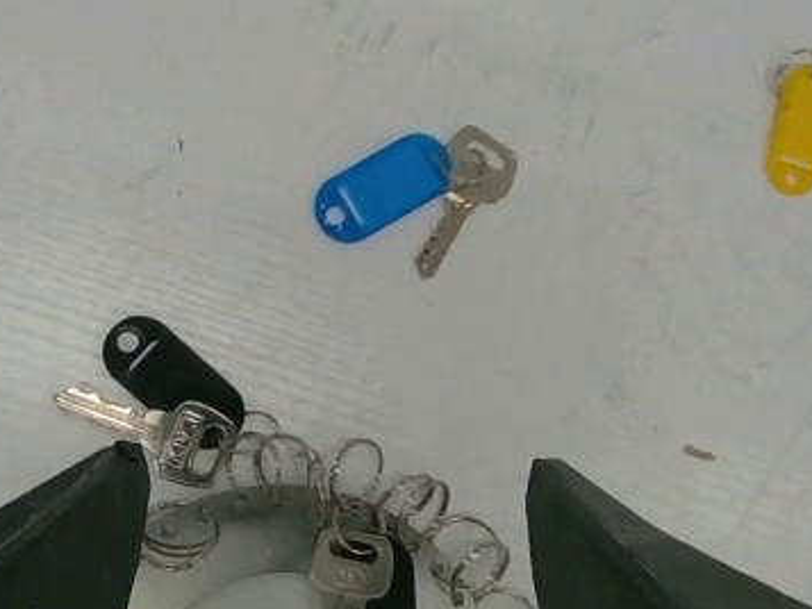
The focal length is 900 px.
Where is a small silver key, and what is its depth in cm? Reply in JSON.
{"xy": [171, 435], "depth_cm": 26.7}
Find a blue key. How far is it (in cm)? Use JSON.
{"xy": [390, 185], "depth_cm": 28.5}
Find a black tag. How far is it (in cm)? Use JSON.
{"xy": [146, 355], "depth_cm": 26.7}
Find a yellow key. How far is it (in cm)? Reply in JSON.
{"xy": [808, 98], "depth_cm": 32.2}
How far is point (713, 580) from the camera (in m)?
0.093
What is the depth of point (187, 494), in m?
0.269
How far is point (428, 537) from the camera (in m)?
0.285
